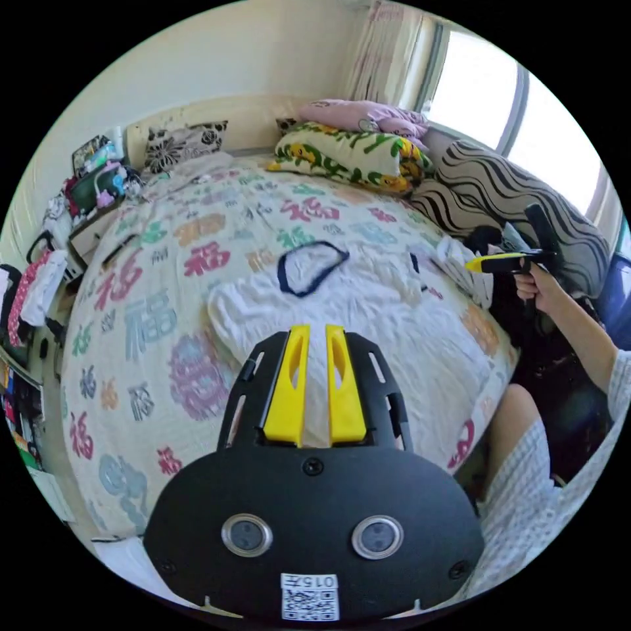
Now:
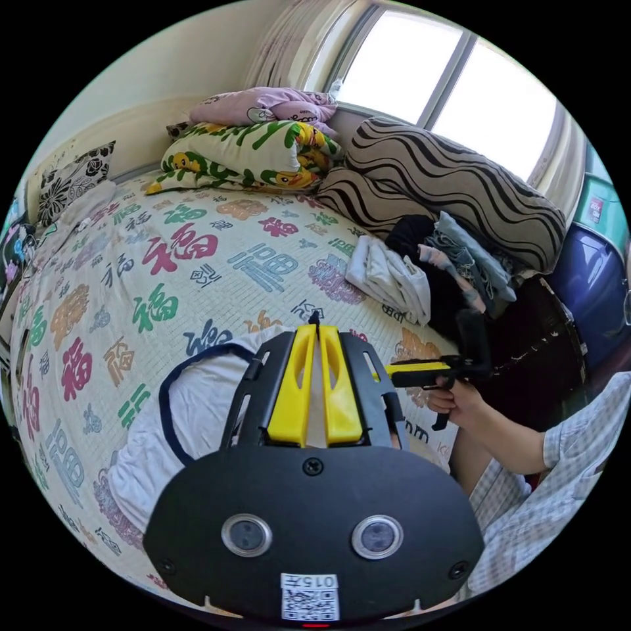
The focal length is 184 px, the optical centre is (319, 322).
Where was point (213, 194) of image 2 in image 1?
[326, 182]
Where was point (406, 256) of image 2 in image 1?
[477, 251]
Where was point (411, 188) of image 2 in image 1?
[488, 205]
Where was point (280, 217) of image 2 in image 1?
[382, 209]
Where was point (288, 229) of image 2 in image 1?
[389, 218]
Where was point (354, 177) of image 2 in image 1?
[442, 189]
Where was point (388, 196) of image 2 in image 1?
[469, 209]
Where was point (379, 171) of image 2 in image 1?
[463, 187]
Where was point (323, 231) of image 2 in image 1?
[415, 226]
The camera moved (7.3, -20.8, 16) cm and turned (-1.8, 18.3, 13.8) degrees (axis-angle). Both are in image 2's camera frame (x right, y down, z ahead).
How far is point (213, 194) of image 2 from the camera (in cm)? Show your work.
In image 1: (326, 182)
Lens distortion: too large to triangulate
Estimated depth ≈ 68.9 cm
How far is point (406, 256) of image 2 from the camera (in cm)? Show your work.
In image 1: (477, 251)
Lens distortion: too large to triangulate
Estimated depth ≈ 52.2 cm
